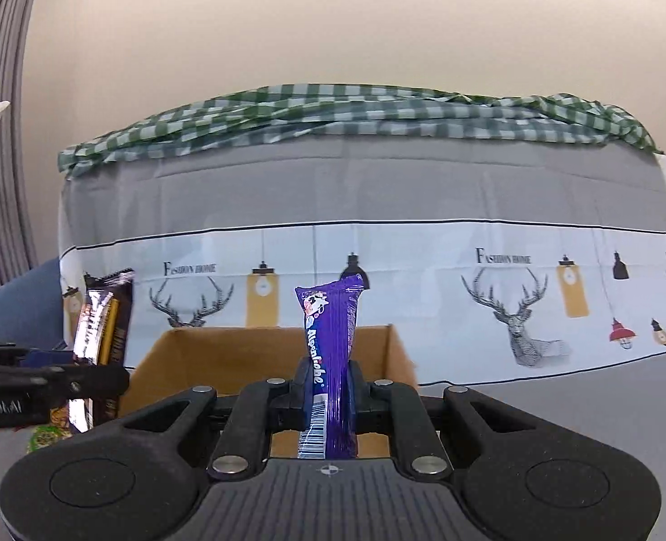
What's the z-distance of the spot at pixel (319, 109) from the camera? Report lengths in centimeters. Don't use digits.

Sixty centimetres

What's the distance between the spot at pixel (515, 330) and the spot at pixel (410, 143)? Report lengths in centimeters. Don't use digits.

Forty centimetres

I'm trying to figure out how much farther back the spot at pixel (410, 143) is than the spot at pixel (515, 330). Any idea? Report lengths in centimeters. Don't use digits.

Eight centimetres

What distance is the spot at pixel (249, 172) from the camera at? Report lengths in centimeters. Don't use digits.

Sixty-one centimetres

distance the spot at pixel (131, 213) and the spot at pixel (285, 178)
Report lengths in centimeters. Don't use digits.

Thirty-four centimetres

distance the spot at pixel (319, 109) and the spot at pixel (442, 413)
Report lengths in centimeters. Don't use digits.

Sixty-three centimetres

